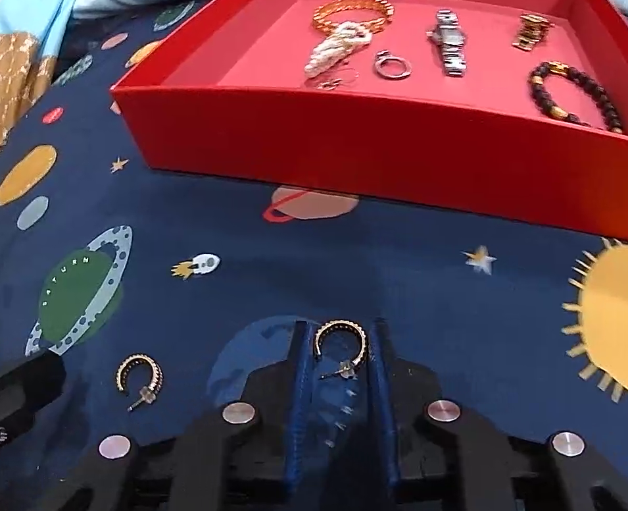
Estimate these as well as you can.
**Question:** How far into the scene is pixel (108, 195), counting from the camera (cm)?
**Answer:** 18.9

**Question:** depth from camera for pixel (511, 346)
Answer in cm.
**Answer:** 12.0

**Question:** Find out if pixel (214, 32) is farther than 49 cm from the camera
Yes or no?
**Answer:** No.

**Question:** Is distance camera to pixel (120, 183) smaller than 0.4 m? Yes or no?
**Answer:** Yes.

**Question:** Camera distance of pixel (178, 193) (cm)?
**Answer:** 18.0

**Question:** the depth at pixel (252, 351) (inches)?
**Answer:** 5.3

